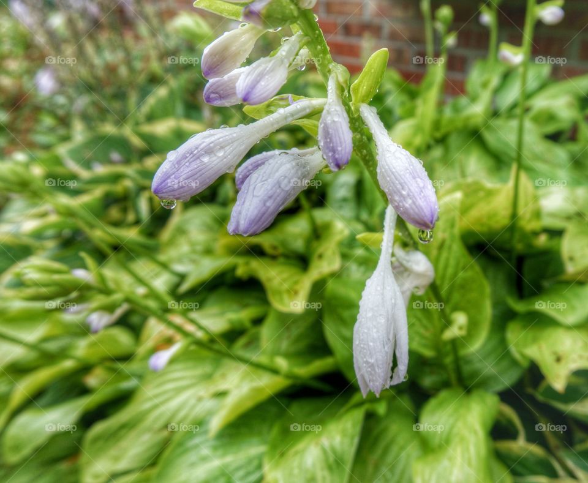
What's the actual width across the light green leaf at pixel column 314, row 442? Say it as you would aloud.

sixty-seven millimetres

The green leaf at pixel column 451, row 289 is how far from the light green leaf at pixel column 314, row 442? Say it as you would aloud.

one hundred eighteen millimetres

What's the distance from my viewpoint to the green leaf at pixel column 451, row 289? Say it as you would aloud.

three hundred ninety-nine millimetres

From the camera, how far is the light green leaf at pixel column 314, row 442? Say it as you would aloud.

three hundred eighty-four millimetres

